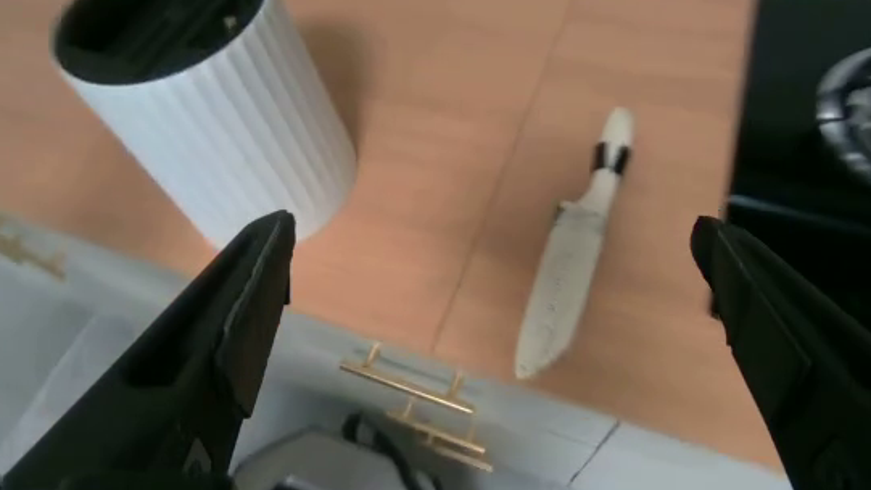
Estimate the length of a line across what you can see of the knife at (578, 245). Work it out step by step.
Actual size: about 4.2 cm
Opposite edges: (550, 237), (599, 252)
Apparent size = sqrt((599 - 550)^2 + (252 - 237)^2) = 51 px
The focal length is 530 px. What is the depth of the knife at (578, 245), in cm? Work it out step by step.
Depth = focal length * actual size / apparent size = 530 * 4.2 / 51 = 43.6 cm
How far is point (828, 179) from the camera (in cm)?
46.2
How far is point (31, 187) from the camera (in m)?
0.54
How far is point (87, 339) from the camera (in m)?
1.38
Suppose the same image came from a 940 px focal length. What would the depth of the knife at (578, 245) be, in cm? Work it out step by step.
Depth = focal length * actual size / apparent size = 940 * 4.2 / 51 = 77.4 cm
